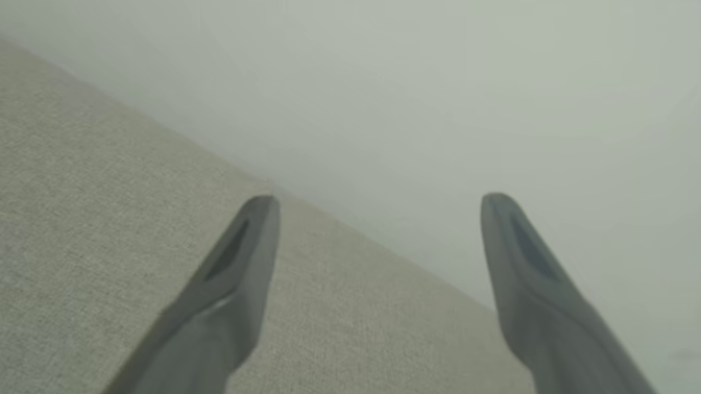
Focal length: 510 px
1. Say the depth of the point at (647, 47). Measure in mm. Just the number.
559
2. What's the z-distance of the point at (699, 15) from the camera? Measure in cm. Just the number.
53.9
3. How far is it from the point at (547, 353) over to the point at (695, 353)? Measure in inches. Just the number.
36.1
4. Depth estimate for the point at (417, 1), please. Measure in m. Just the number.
0.545
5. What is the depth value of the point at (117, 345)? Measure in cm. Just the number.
26.3
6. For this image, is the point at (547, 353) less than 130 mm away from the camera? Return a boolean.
True
